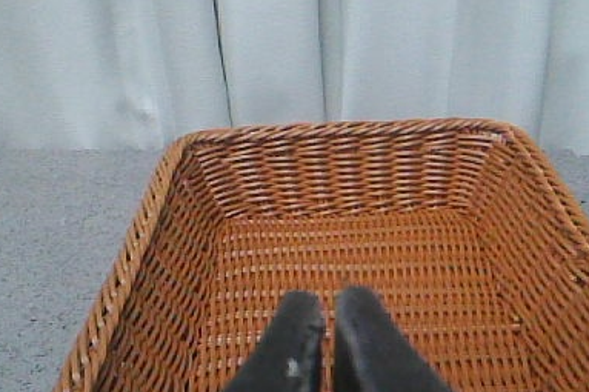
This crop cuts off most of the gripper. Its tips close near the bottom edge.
Question: Would the brown basket at column 125, row 335 remain out ahead of the end effector after it moves 0.1 m forward?
A. No B. Yes
Answer: B. Yes

Question: What lateral correction lines the TCP up with the brown basket at column 125, row 335?
A. left by 0.085 m B. right by 0.085 m
Answer: A. left by 0.085 m

